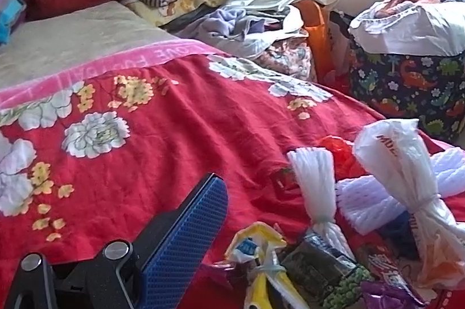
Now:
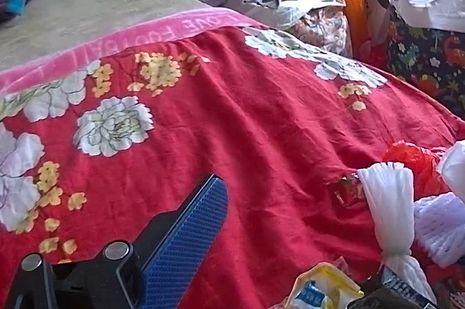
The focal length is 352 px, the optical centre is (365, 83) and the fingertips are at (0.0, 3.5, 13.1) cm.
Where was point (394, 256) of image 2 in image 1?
[319, 223]
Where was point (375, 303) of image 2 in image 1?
[301, 257]
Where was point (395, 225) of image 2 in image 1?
[318, 197]
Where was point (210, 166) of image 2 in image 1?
[176, 162]
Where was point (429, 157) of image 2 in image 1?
[351, 147]
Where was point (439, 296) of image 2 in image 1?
[358, 256]
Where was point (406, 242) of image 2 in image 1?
[328, 212]
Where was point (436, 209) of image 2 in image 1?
[357, 188]
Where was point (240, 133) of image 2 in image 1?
[201, 137]
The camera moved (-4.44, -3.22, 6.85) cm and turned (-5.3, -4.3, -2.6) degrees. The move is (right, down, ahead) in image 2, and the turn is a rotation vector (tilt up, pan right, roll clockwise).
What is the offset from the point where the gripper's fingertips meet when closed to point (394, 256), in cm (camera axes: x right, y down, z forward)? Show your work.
Match in image 1: (319, 223)
Lens distortion: too large to triangulate
Estimated depth ≈ 23.3 cm
Right of the camera ≈ 2.1 cm
Down from the camera ≈ 12.6 cm
Offset = (right, down, depth) − fingertips = (2.1, 12.6, 23.3) − (0.0, 3.5, 13.1) = (2.1, 9.1, 10.2) cm
Is that point where the fingertips would close? no
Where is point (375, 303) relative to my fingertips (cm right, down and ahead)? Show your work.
Match in image 1: (301, 257)
Lens distortion: too large to triangulate
Estimated depth ≈ 19.6 cm
Right of the camera ≈ 0.7 cm
Down from the camera ≈ 14.4 cm
Offset = (right, down, depth) − fingertips = (0.7, 14.4, 19.6) − (0.0, 3.5, 13.1) = (0.7, 10.9, 6.5) cm
Is that point where the fingertips would close? no
